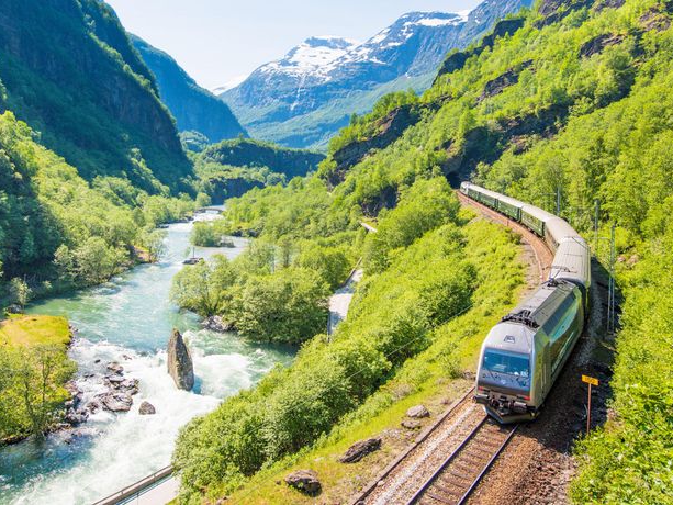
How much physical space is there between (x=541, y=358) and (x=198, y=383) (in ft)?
121

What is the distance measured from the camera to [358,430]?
2290 centimetres

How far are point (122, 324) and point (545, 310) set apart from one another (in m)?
59.3

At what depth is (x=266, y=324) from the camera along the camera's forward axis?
59.5m

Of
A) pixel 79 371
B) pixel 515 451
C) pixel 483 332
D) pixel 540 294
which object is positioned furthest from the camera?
pixel 79 371

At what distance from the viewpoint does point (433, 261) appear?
168ft

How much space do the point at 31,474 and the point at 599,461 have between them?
3643cm

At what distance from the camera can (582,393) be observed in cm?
2235

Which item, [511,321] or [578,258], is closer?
[511,321]

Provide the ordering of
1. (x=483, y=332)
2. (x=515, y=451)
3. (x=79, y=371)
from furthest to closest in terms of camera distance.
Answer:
(x=79, y=371)
(x=483, y=332)
(x=515, y=451)

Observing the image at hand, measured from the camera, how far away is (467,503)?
51.1ft

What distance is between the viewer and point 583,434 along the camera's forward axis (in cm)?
1910

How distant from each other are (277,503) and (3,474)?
2620 centimetres

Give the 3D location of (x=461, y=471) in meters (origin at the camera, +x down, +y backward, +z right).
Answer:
(8.45, -17.19, 4.84)

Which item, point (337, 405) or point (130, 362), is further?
point (130, 362)

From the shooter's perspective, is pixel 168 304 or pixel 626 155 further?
pixel 168 304

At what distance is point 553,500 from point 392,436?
7222 mm

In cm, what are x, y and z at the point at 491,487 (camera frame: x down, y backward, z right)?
(855, -1615, 563)

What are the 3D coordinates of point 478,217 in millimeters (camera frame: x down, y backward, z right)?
(-5339, -68785, 21916)

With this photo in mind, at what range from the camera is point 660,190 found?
42.1 m

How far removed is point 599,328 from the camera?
3074 centimetres

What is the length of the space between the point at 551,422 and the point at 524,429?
1.54 meters

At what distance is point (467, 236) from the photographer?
60.8 m
